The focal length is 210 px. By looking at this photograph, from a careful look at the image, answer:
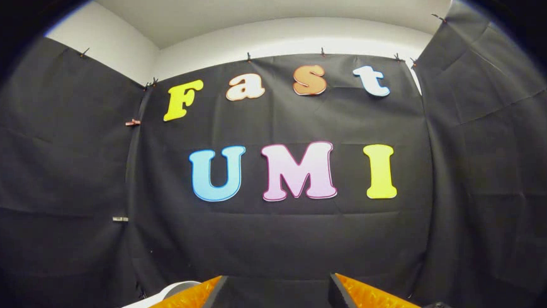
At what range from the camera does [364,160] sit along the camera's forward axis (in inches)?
33.94

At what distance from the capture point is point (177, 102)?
1.170 meters

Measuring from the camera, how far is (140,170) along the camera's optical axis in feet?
3.299

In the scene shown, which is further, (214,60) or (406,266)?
(214,60)

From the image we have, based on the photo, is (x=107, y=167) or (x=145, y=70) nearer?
(x=107, y=167)

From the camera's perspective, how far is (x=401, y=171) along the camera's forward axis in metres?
0.815

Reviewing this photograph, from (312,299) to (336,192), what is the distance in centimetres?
56.0

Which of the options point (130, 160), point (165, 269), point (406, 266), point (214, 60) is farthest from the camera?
point (214, 60)

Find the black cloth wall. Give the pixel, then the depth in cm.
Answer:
(281, 239), 77.0 cm

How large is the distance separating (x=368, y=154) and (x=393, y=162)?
12.7cm

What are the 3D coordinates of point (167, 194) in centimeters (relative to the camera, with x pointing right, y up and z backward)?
(-53.5, -20.8, -91.8)

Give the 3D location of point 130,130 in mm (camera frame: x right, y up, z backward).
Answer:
(-903, 224, -1088)

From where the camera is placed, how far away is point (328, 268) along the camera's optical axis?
0.702m

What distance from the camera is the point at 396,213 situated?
749 millimetres

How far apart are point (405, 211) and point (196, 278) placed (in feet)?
3.476

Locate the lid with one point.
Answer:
(174,290)

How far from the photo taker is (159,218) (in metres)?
0.886

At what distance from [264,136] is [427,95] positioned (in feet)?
3.147

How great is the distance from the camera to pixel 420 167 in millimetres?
807
